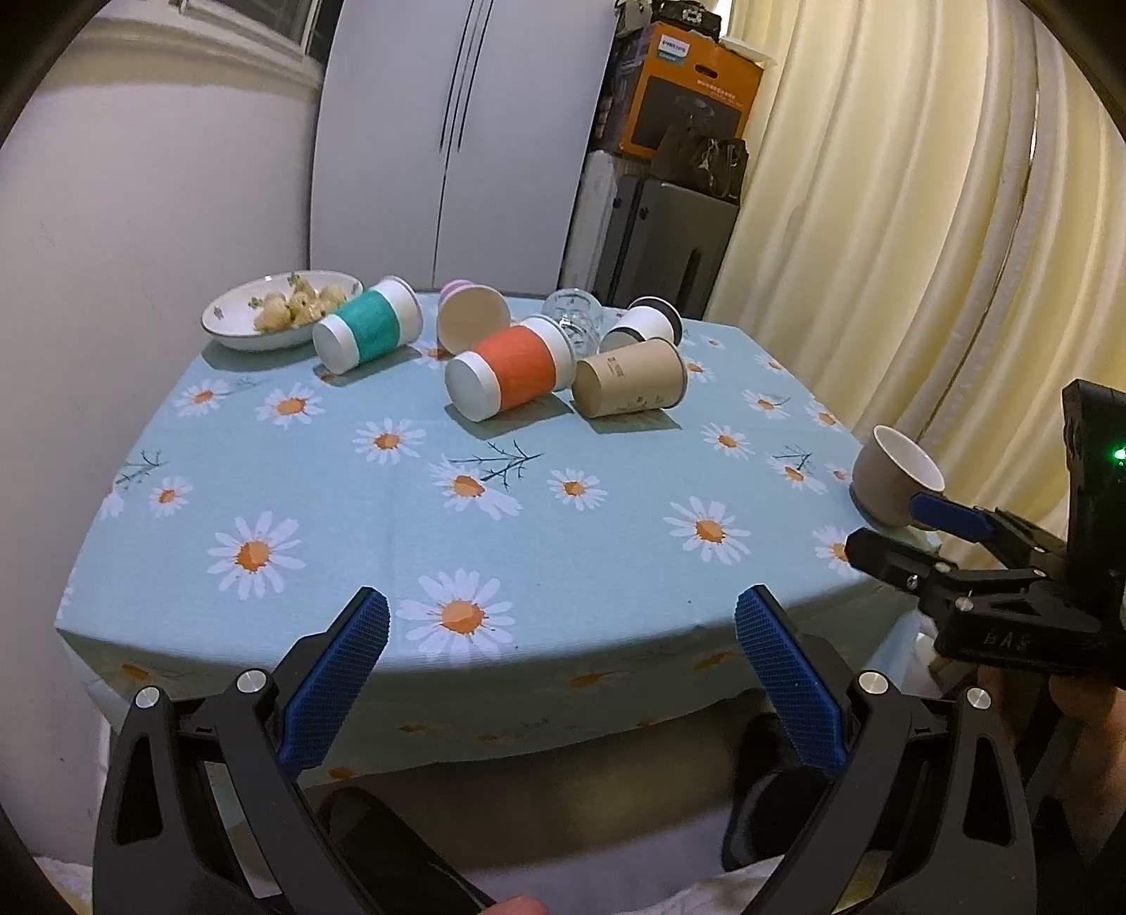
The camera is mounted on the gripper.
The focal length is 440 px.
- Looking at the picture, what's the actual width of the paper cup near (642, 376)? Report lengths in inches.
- 2.3 in
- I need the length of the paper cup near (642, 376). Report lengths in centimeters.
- 10.3 cm
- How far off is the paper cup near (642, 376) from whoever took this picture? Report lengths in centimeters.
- 36.4 cm
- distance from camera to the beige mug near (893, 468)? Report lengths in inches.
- 12.6 in
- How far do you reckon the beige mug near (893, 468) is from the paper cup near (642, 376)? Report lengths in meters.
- 0.254 m
